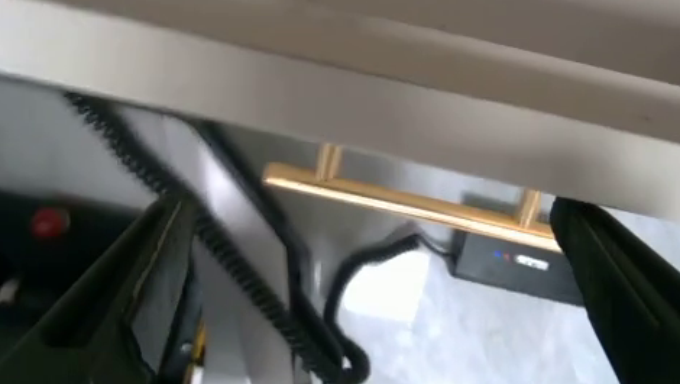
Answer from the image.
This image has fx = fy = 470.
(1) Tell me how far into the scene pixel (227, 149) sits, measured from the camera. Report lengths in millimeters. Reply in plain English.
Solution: Along the camera's viewing axis, pixel (227, 149) is 436mm out.
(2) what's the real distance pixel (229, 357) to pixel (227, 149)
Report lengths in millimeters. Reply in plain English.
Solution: From pixel (229, 357) to pixel (227, 149) it is 205mm.
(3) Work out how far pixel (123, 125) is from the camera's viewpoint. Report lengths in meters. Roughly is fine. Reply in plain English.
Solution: Measured from the camera, pixel (123, 125) is 0.41m away.
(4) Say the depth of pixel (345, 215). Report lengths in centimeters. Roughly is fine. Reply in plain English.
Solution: Relative to the camera, pixel (345, 215) sits at a depth of 69cm.
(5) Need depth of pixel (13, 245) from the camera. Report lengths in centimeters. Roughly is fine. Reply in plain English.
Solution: Pixel (13, 245) is at a depth of 45cm.
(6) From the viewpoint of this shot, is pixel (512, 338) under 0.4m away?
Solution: No
